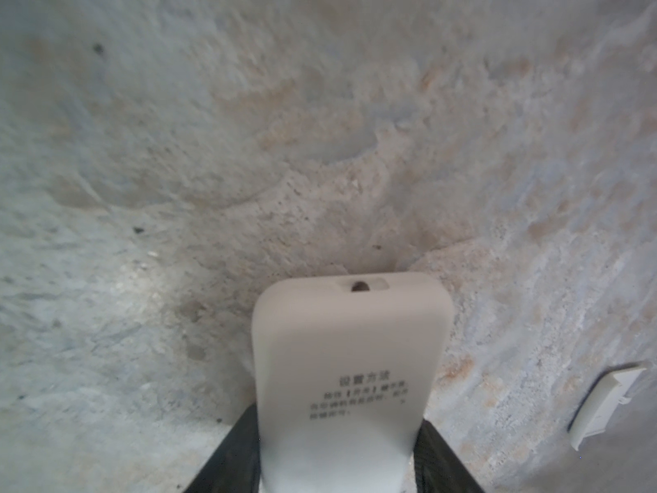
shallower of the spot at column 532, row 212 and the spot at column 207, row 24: the spot at column 207, row 24
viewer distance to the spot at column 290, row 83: 6.2 centimeters
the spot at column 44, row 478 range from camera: 8.0 centimeters
